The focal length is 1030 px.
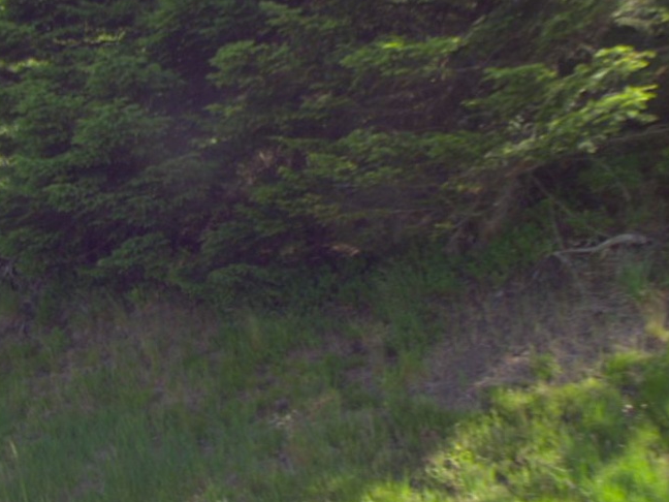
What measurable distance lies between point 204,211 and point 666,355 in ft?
14.6

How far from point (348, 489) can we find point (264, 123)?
11.0 feet

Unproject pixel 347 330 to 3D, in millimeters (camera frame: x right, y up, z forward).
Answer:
(95, -706, 9702)

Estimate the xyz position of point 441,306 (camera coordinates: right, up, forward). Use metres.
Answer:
(0.89, -0.48, 9.41)

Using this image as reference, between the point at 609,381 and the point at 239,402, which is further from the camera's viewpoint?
the point at 239,402

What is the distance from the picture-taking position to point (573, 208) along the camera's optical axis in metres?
9.51

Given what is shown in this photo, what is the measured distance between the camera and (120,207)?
9.99m

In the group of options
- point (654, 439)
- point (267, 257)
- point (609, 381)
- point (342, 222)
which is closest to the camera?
point (654, 439)

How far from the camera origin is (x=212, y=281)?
1040cm

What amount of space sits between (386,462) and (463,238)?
2.24 meters

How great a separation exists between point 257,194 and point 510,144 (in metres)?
2.38

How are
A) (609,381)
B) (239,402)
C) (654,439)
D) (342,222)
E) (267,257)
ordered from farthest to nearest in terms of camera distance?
(267,257)
(342,222)
(239,402)
(609,381)
(654,439)

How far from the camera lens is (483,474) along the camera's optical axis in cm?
762

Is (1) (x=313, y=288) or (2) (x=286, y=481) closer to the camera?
(2) (x=286, y=481)

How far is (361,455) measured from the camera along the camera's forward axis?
8203mm

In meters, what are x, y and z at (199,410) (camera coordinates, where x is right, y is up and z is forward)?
(-1.24, -1.43, 9.46)

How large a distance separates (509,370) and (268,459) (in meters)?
2.00

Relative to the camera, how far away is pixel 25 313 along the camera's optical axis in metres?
12.2

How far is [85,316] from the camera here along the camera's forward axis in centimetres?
1133

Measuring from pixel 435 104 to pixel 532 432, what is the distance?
3312mm

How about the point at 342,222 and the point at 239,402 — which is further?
the point at 342,222

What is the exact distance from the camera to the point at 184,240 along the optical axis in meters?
11.5

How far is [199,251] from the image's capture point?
37.2 ft
